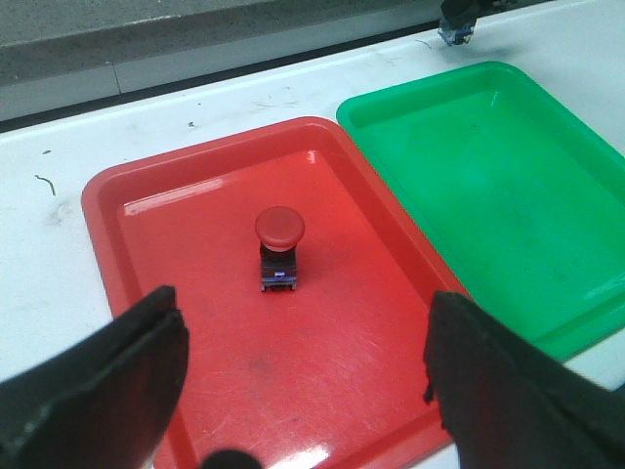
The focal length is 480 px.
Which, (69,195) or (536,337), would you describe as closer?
(536,337)

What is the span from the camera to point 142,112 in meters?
0.538

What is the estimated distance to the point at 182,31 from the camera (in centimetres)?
51.0

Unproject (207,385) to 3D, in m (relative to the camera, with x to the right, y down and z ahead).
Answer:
(-0.078, 0.128, 0.356)

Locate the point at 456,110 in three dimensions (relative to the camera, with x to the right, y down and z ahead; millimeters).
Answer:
(174, -124, 584)

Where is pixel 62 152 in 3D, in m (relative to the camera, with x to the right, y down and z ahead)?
(-0.254, -0.061, 0.491)

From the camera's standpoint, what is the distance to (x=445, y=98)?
23.26 inches

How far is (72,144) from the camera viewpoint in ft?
1.639

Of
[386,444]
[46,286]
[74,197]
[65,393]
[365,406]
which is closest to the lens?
[65,393]

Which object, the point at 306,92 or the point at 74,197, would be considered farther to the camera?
the point at 306,92

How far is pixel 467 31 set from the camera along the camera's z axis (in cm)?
61.0

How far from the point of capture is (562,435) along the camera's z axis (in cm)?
6.7

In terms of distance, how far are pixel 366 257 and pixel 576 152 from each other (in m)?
0.290

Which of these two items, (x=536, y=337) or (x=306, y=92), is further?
(x=306, y=92)

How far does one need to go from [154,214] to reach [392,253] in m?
0.224

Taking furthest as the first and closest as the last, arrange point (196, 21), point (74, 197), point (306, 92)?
point (306, 92) > point (196, 21) > point (74, 197)

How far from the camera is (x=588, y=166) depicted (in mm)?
533

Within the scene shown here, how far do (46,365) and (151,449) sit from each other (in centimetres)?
3.1

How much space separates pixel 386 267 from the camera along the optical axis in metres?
0.433

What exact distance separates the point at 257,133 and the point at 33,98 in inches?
9.20

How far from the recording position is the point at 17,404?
65mm

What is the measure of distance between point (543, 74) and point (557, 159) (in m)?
0.159

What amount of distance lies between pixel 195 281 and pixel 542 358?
1.174 feet
